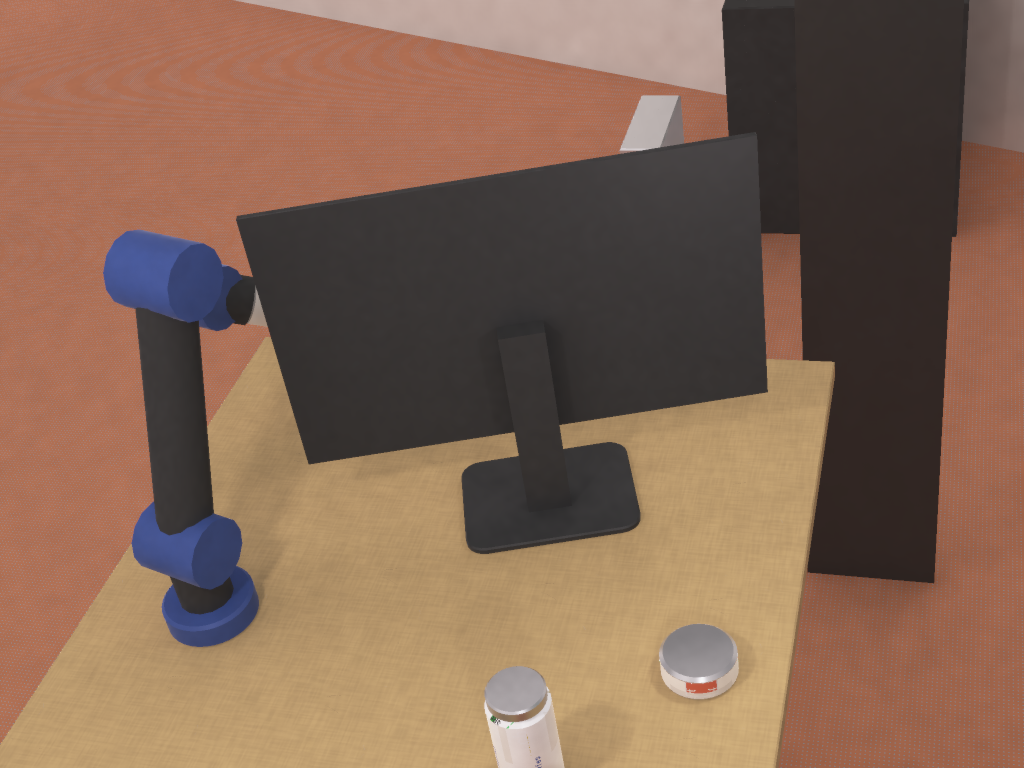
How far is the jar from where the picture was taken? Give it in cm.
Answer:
140 centimetres
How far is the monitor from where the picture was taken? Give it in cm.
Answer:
167 centimetres
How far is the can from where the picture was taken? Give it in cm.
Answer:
155 centimetres
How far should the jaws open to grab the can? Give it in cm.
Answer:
8 centimetres
